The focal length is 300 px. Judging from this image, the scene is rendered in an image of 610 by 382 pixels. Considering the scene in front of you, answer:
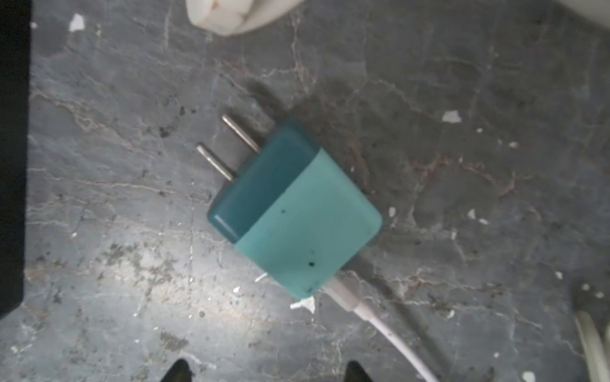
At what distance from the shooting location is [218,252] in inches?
4.82

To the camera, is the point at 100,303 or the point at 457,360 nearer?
the point at 100,303

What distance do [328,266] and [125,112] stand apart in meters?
0.089

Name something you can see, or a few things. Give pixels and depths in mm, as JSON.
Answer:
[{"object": "teal plug adapter", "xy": [302, 220], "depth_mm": 94}, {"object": "floor", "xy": [487, 127], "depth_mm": 120}]

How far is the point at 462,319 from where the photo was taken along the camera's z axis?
0.140 metres

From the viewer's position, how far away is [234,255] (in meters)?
0.123

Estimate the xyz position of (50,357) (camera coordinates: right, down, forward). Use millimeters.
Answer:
(-121, 74, 128)

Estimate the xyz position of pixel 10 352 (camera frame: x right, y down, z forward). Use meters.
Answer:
(-0.139, 0.071, 0.125)

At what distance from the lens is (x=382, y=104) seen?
4.49 inches

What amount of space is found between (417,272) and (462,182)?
0.038 metres

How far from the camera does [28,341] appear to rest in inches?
4.92

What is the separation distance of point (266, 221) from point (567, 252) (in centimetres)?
12.6

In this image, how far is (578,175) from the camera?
0.128m

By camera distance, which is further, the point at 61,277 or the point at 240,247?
the point at 61,277

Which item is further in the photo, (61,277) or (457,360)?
(457,360)

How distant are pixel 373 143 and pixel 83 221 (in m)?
0.119

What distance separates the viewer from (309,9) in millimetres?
104

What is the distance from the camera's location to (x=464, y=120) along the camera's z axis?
0.389 ft
